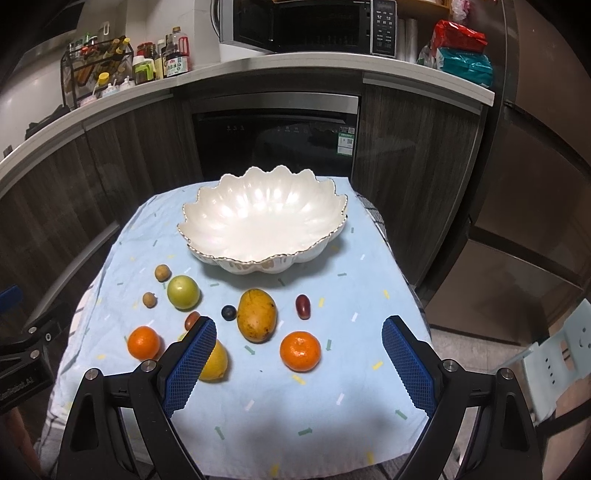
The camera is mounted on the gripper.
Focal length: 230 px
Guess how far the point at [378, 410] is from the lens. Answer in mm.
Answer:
Approximately 191 mm
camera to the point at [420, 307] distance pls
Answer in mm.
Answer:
Approximately 283 mm
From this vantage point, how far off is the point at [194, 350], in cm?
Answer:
Approximately 8.4 cm
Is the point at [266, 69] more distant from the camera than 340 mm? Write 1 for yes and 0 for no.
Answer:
1
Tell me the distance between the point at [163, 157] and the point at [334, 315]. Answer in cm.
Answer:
Approximately 76.5 cm
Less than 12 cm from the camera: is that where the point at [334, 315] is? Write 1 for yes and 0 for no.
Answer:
0
